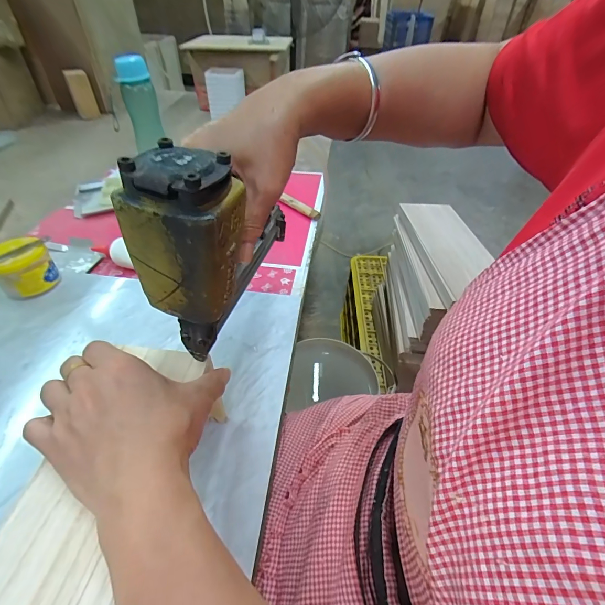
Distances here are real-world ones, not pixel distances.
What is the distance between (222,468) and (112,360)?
6.72 inches

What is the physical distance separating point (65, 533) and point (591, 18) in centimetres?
44.9

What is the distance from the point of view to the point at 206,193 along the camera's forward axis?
0.172m

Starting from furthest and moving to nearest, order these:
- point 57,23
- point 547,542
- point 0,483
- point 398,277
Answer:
1. point 57,23
2. point 398,277
3. point 0,483
4. point 547,542

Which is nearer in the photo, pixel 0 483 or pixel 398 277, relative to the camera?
pixel 0 483

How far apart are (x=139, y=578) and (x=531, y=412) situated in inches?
7.35

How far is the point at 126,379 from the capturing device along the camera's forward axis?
23.0 centimetres

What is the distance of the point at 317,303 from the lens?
151.0cm

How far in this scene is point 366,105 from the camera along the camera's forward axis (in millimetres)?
270

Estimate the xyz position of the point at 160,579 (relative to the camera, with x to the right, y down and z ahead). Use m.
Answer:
(-0.062, 0.121, 0.146)

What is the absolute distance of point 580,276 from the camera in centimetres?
15.4

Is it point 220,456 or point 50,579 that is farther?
point 220,456

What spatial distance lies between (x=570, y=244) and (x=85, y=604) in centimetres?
31.9

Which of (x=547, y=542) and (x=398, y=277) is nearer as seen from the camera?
(x=547, y=542)

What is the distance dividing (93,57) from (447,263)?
1317 mm

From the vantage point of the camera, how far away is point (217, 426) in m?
0.374

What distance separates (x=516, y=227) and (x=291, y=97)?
2.297 meters

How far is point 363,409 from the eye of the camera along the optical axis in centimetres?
44.2

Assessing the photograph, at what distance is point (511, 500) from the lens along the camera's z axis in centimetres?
13.5

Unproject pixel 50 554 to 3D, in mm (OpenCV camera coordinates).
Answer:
(-148, 147, 196)

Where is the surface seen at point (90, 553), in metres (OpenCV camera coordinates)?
(-0.125, 0.148, 0.197)

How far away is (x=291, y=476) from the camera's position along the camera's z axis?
0.383 meters

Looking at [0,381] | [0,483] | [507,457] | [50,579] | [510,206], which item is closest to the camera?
[507,457]
